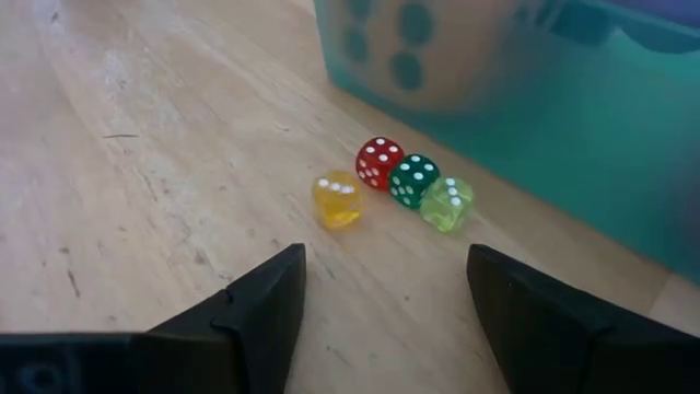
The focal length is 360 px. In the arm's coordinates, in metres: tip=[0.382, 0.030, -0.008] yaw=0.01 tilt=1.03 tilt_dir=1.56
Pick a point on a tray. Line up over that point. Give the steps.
Tray: at (525, 99)
Spot straight below the gripper: (384, 274)
Offset right in the picture ≈ 0.043 m
Offset up in the picture ≈ 0.042 m
Picture right, in the arm's axes = (cos(yaw), sin(yaw)) = (cos(0.01), sin(0.01)) = (1.000, 0.010)
Picture up, in the arm's axes = (-sin(yaw), cos(yaw)) = (-0.010, 1.000)
Move = offset right × picture right + offset up × picture up = 0.043 × (1.000, 0.010) + 0.042 × (-0.010, 1.000) = (0.043, 0.042) m
Goal = tip + move = (0.382, 0.030) + (0.043, 0.042) = (0.425, 0.072) m
Length of the move = √(0.043² + 0.042²) = 0.060 m
Lined up already (within 0.02 m)? 0.060 ≥ 0.02, so no
